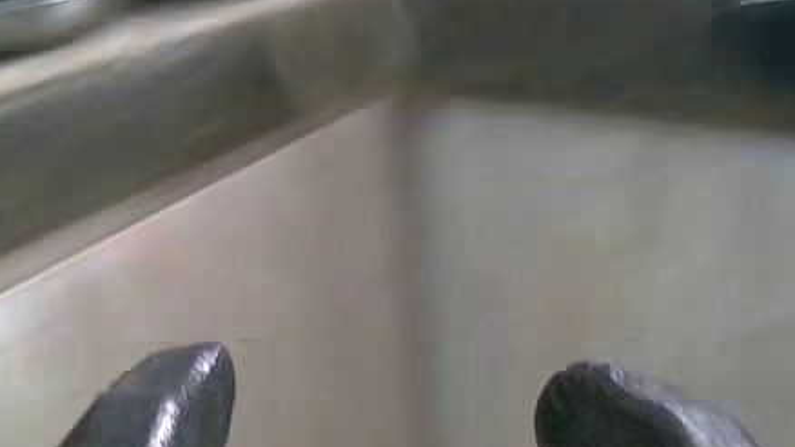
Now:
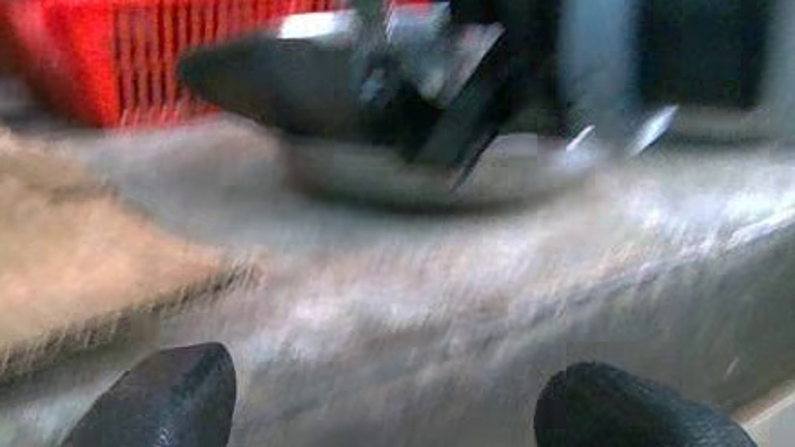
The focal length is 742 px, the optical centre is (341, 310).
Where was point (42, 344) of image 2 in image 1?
out of view
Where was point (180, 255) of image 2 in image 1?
out of view
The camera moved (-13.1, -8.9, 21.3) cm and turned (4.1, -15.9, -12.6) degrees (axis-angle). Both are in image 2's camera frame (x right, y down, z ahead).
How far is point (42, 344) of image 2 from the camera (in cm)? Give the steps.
Same point in image 1: out of view, so can't triangulate
Estimated depth ≈ 16.4 cm
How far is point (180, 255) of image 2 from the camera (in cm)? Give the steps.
Same point in image 1: out of view, so can't triangulate
Estimated depth ≈ 22.8 cm
